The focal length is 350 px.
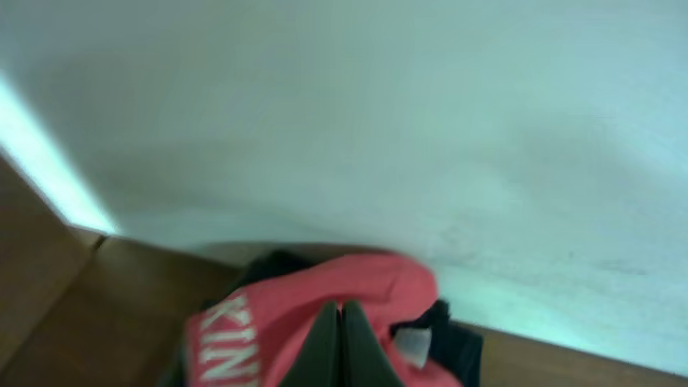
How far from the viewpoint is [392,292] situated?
31.6cm

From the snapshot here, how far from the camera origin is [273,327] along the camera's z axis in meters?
0.298

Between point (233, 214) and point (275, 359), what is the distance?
14.1 cm

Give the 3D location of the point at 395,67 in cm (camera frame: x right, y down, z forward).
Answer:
(2.8, -7.1, 19.6)

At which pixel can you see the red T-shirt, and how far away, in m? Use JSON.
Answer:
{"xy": [375, 285], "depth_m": 0.316}

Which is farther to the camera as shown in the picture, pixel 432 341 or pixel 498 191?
pixel 432 341

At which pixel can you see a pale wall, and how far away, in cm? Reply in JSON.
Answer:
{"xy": [375, 108], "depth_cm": 21.8}

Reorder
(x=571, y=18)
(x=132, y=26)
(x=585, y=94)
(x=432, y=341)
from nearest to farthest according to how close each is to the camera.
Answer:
1. (x=571, y=18)
2. (x=585, y=94)
3. (x=132, y=26)
4. (x=432, y=341)

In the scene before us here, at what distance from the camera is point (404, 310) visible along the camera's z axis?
31.9 cm

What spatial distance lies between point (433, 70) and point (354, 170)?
0.096m

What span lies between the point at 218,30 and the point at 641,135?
0.249 metres

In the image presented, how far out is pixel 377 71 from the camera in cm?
20.0

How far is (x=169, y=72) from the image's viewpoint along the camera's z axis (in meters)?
0.235

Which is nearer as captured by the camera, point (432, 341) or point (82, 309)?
point (432, 341)

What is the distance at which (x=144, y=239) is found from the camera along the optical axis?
16.92 inches

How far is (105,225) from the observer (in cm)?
42.4

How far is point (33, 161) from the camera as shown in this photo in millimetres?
353

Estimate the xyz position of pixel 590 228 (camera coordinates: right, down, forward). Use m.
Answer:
(0.182, 0.025, 0.256)

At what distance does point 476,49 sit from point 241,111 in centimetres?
15.6
